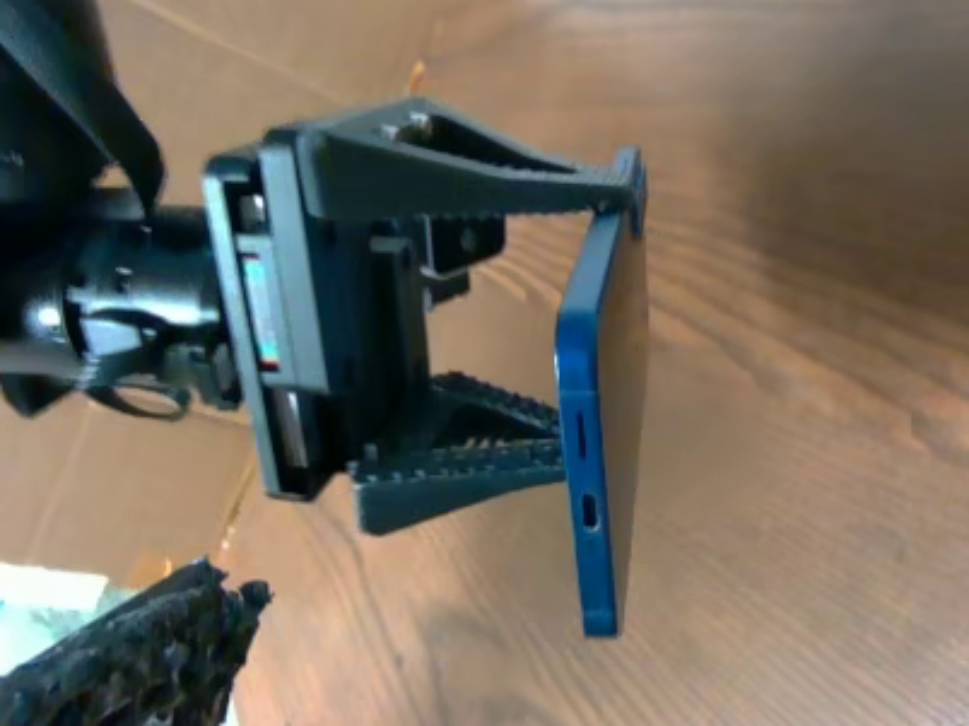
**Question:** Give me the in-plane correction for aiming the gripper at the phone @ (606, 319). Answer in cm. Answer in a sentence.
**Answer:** I'd say 0.2 centimetres right and 0.9 centimetres up.

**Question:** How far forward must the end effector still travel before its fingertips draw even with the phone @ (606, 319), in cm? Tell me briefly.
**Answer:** Roughly 6.5 centimetres ahead of the tips.

